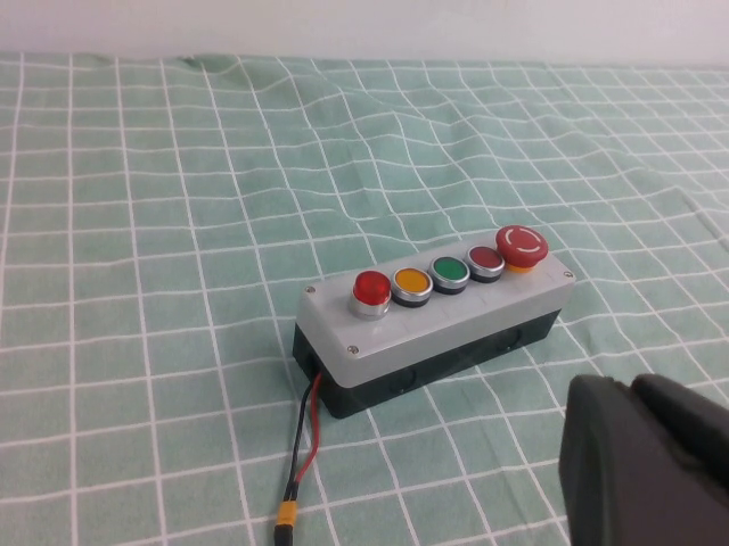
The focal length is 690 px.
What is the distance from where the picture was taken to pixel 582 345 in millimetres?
555

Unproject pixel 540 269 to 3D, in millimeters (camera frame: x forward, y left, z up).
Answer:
(514, -136, 10)

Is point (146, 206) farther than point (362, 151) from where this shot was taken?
No

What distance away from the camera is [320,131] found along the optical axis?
746 millimetres

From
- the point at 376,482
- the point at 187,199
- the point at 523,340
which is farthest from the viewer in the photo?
the point at 187,199

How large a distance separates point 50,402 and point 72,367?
2.9cm

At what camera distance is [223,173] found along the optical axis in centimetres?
66.6

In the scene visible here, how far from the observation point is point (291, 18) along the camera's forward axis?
824mm

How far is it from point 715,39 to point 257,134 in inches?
28.41

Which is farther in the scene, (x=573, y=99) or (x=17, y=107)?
(x=573, y=99)

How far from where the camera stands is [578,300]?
0.594 metres

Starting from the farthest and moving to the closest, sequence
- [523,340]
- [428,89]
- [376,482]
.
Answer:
[428,89]
[523,340]
[376,482]

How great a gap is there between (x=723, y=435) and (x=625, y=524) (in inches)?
1.28

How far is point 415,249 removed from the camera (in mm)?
615

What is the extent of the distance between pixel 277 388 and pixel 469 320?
143 millimetres

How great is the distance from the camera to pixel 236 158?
0.688 meters

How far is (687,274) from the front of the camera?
64.2cm

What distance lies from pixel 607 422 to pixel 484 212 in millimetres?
594

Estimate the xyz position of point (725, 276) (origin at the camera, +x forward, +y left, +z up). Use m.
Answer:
(0.646, -0.341, 0.005)

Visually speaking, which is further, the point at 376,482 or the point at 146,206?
the point at 146,206

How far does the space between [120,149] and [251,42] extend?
0.249 metres

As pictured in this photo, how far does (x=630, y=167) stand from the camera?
0.774 m

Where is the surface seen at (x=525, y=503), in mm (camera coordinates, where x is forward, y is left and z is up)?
(442, -107, -141)
